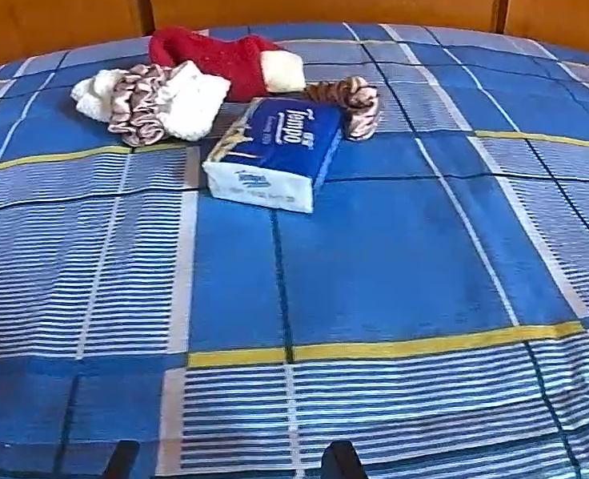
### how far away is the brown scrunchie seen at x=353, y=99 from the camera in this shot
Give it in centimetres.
Close to 26.0 centimetres.

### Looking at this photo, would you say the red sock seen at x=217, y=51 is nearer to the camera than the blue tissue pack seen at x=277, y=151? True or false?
False

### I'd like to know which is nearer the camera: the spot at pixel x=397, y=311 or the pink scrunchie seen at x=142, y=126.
Pretty sure it's the spot at pixel x=397, y=311.

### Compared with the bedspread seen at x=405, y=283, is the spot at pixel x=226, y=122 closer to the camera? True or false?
False

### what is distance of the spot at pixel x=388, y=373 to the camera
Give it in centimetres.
The spot at pixel x=388, y=373 sits about 17.1 centimetres away.

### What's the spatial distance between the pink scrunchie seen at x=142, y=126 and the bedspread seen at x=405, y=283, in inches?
About 6.7 inches, straight-line.

